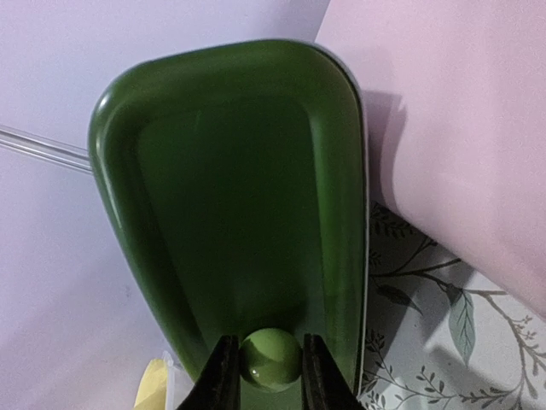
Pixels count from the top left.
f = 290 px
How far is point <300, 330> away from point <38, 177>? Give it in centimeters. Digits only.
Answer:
54.1
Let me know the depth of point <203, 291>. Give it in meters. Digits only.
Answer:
0.077
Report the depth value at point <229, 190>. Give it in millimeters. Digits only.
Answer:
67
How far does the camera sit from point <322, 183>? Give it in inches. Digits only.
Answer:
2.7
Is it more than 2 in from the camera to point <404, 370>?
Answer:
yes
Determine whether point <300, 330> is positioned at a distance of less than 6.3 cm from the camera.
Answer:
no
